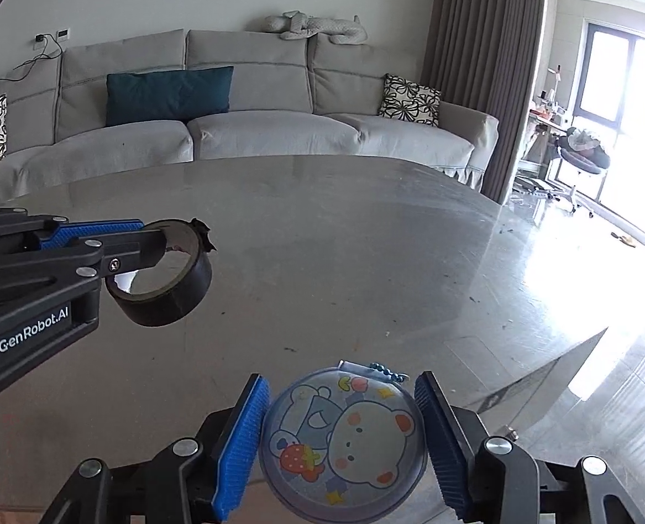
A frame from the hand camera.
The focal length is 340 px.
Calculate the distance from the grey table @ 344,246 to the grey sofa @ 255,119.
1.19 m.

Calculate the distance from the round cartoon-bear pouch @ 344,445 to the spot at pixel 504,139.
2.25 m.

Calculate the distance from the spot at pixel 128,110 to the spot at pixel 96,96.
0.26 m.

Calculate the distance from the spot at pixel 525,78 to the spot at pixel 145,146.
2.07 m.

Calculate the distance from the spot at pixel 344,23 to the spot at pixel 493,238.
1.92 m.

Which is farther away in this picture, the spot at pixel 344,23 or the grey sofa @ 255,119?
The spot at pixel 344,23.

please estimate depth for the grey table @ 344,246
0.42 m.

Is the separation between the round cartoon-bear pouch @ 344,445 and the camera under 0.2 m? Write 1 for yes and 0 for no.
1

